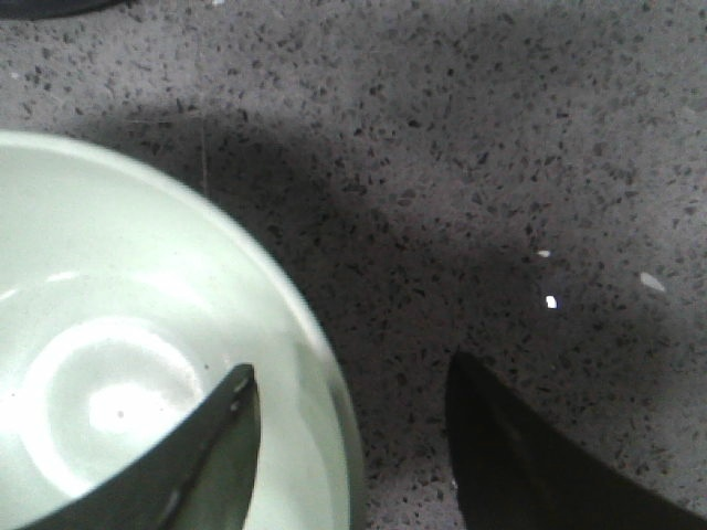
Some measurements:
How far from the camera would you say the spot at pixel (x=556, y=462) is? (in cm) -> 7.4 centimetres
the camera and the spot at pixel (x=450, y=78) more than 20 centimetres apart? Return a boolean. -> false
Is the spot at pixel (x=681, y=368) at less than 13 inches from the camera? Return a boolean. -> true
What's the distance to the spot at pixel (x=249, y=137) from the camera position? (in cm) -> 15.1 centimetres
